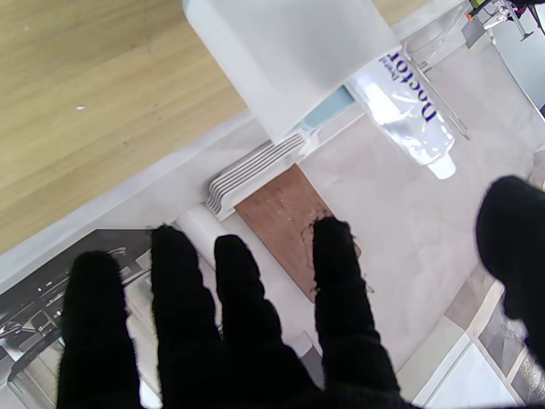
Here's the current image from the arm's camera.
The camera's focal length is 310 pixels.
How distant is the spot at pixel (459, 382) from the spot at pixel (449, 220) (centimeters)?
36.4 centimeters.
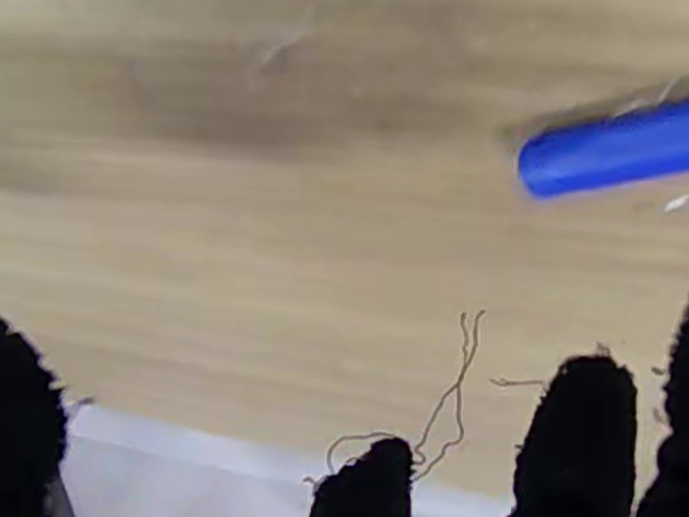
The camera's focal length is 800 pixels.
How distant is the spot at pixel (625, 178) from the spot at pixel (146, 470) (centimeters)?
56.7 centimeters.
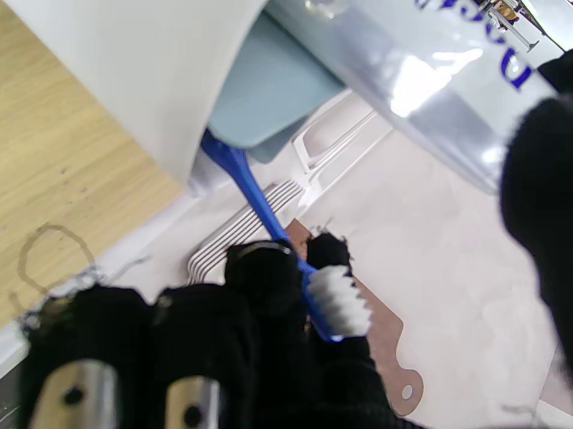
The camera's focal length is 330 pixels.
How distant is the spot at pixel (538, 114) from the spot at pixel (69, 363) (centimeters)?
14.0 centimeters.
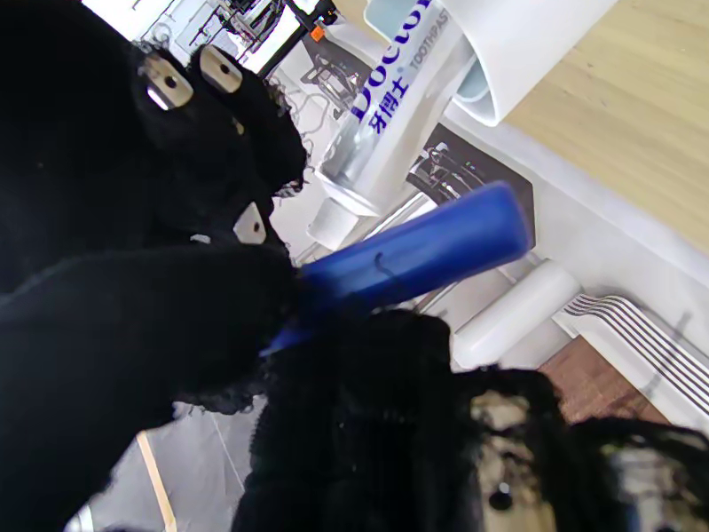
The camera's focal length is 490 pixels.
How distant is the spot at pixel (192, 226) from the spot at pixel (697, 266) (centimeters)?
48.3 centimeters.
